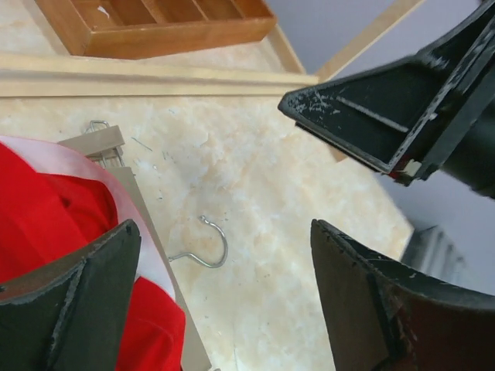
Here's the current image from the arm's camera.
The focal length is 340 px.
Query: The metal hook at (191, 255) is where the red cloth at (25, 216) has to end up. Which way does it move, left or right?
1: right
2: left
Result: 1
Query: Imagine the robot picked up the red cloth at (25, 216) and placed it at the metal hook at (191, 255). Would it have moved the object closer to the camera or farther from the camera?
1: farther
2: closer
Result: 1
